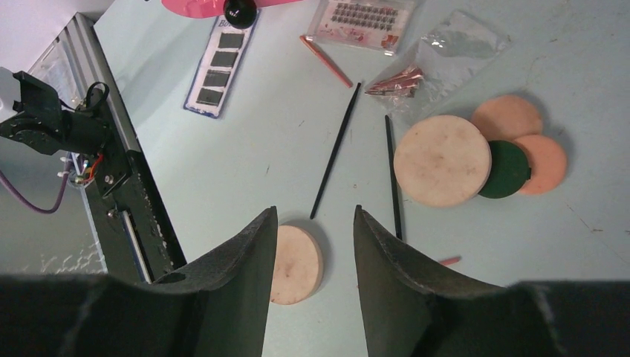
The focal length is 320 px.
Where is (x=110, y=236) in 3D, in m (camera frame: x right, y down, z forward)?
(-0.324, 0.091, 0.495)

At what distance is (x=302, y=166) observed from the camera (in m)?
0.383

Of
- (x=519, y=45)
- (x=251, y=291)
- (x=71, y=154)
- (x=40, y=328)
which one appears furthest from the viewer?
(x=71, y=154)

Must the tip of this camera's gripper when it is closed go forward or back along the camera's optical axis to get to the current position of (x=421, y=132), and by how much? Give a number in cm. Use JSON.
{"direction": "forward", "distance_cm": 16.7}

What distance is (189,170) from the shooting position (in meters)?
0.455

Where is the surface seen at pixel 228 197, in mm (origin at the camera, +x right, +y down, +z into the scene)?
(-117, 25, 420)

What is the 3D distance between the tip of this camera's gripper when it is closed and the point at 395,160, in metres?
0.199

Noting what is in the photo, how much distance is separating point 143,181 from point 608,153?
0.561 metres

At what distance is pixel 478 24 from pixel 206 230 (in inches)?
15.71

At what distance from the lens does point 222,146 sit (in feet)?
1.437

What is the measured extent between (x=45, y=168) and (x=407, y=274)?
2.479 ft

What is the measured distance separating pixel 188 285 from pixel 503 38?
364 millimetres

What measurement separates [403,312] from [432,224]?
267mm

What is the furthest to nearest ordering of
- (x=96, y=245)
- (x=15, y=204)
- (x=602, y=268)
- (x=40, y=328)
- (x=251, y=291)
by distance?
(x=15, y=204)
(x=96, y=245)
(x=602, y=268)
(x=251, y=291)
(x=40, y=328)

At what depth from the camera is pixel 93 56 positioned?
0.595m

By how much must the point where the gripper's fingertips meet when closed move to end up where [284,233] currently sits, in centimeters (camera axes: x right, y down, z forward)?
(-3.6, 4.6, 21.4)

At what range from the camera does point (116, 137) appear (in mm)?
519

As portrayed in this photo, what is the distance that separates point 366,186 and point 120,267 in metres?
0.391

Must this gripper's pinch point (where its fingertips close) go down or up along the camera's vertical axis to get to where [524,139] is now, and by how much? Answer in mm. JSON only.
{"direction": "up", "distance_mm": 51}

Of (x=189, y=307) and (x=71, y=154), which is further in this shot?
(x=71, y=154)

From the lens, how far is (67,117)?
1.550ft

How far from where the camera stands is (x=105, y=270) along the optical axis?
1.601ft

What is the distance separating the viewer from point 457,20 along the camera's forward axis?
336mm

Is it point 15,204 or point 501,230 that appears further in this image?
point 15,204

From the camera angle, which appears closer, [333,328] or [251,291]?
[251,291]

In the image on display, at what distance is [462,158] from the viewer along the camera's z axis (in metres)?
0.292

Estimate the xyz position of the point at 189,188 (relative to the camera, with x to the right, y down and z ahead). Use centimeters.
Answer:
(-18.0, 1.4, 45.0)
